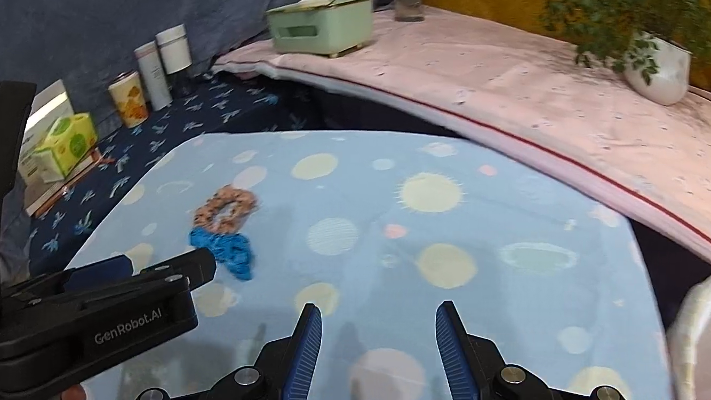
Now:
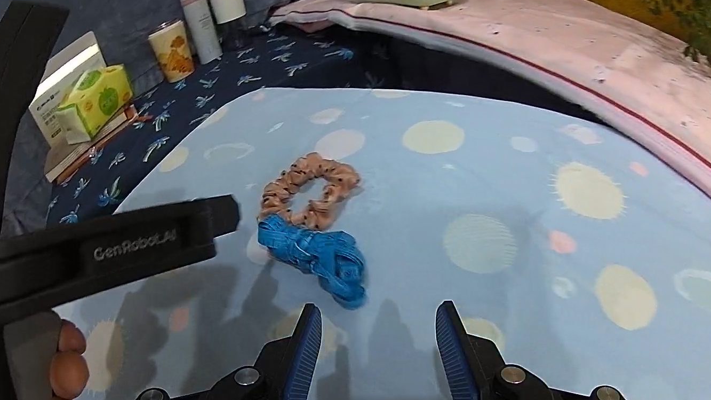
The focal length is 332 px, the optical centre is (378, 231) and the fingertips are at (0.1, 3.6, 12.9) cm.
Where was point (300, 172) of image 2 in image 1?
[218, 199]
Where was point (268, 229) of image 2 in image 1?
[195, 235]
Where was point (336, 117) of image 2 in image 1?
[251, 157]
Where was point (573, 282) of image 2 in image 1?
[398, 257]
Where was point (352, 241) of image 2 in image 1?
[245, 239]
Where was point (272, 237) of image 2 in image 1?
[198, 240]
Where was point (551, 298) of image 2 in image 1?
[377, 268]
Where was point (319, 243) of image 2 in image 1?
[224, 240]
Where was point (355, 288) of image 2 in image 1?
[243, 267]
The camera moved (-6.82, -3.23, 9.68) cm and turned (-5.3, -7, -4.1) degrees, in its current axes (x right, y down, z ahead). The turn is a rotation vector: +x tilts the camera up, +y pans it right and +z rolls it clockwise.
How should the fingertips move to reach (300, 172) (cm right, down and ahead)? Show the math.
Match in image 1: (218, 199)
Lens distortion: too large to triangulate
Estimated depth: about 24.3 cm
Right of the camera: about -5.9 cm
Down from the camera: about -4.4 cm
From the fingertips = (right, down, depth) - fingertips = (-5.9, -4.4, 24.3) - (0.1, 3.6, 12.9) = (-6.0, -8.0, 11.4) cm
Between the fingers? no
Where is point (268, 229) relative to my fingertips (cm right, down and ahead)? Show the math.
Match in image 1: (195, 235)
Lens distortion: large, but it has little effect on this depth
Without the rotation = (195, 235) rotated by (5.3, 7, 4.1) degrees = (245, 194)
Shift in y = 194 - 229 = -35 px
Pixels from centre = 194 - 231 = -37 px
Depth = (focal length * move down - pixels from centre * move ahead) / shift = (332 * (-3.23) - (-37) * 9.68) / (-35) = (-1072.36 - (-358.16)) / (-35) = -714.2 / (-35) = 20.4 cm
Right of the camera: about -7.0 cm
Down from the camera: about -0.1 cm
From the fingertips = (right, down, depth) - fingertips = (-7.0, -0.1, 20.4) - (0.1, 3.6, 12.9) = (-7.1, -3.7, 7.5) cm
Between the fingers? no
